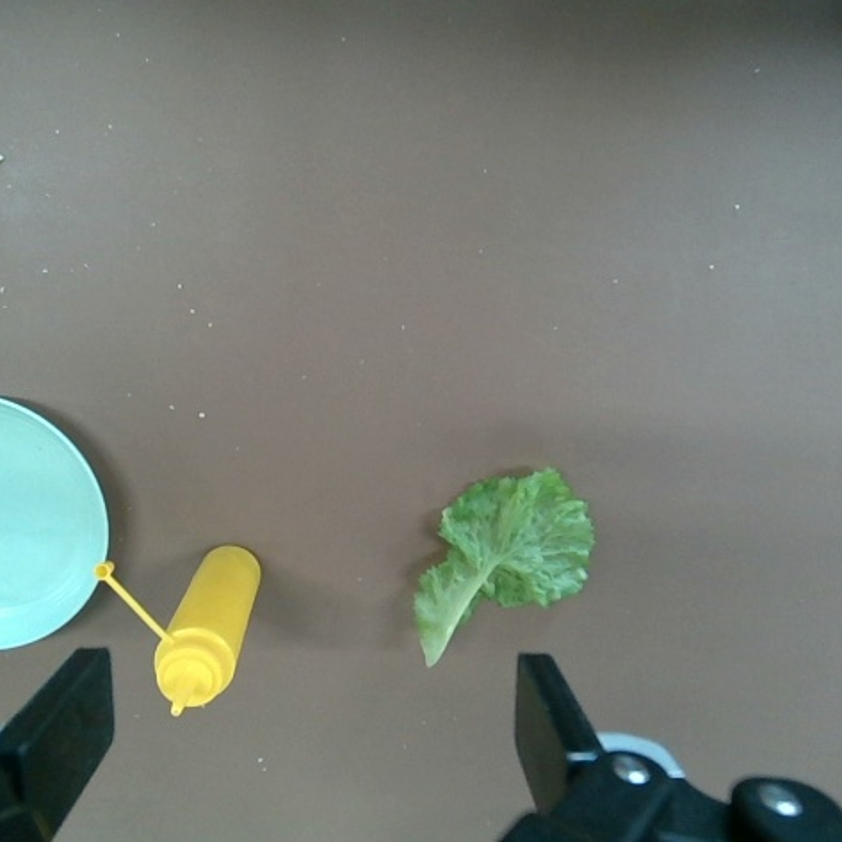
Prompt: You're trying to reach the green lettuce leaf. Move left or right?
Options: right | left
Response: right

Prompt: Give me the side offset to the yellow squeeze bottle, measured from the fingertips.
Options: right by 8.1 cm | left by 8.1 cm
Response: left by 8.1 cm

Prompt: Distance of the green lettuce leaf from the lens?
Options: 12.0 cm | 19.6 cm | 32.0 cm | 52.1 cm
Response: 52.1 cm

